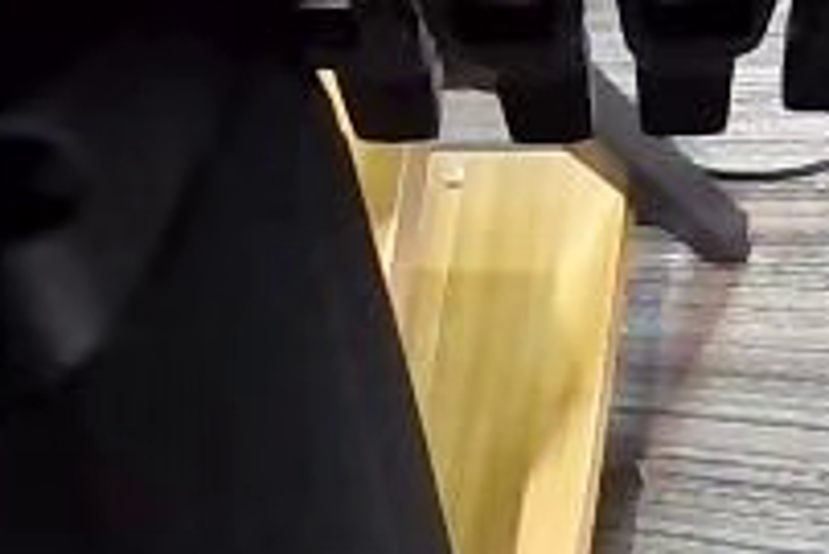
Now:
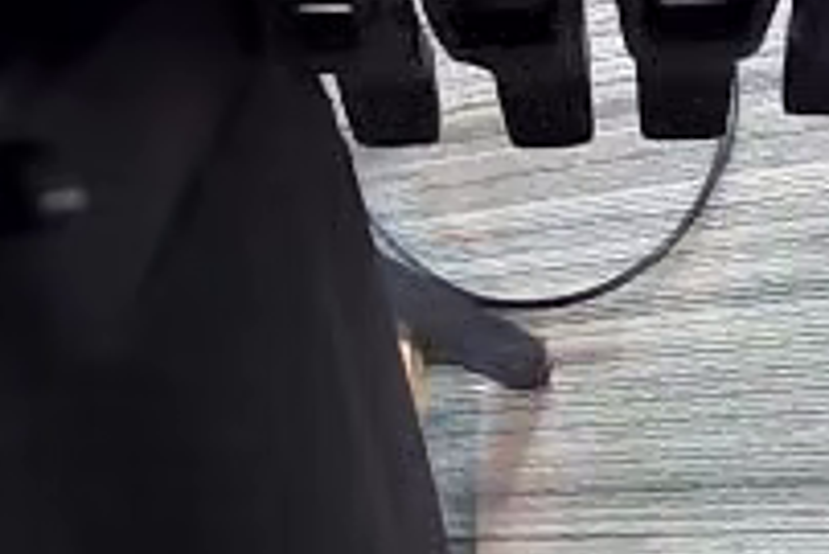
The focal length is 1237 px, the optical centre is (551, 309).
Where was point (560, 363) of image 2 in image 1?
[761, 241]
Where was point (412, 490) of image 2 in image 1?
on the gripper
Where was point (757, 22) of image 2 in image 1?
on the gripper
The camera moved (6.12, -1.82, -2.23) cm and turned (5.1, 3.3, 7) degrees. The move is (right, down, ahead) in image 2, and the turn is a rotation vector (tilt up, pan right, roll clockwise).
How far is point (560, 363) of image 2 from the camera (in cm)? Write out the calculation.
Match in image 1: (761, 241)
Lens distortion: small
Without the rotation = (761, 241) rotated by (-5.1, -3.3, -7) degrees = (685, 331)
Parallax in x = 685 - 560 = 125 px
Pixels from centre = 685 - 551 = 134 px
Depth = (focal length * move right - pixels from centre * move ahead) / parallax = (1237 * 6.12 - 134 * (-2.23)) / 125 = (7570.44 - (-298.82)) / 125 = 7869.26 / 125 = 63.0 cm
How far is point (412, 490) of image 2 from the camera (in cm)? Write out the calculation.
Match in image 1: it moves with the camera, so can't triangulate
Depth by eye: about 7.0 cm
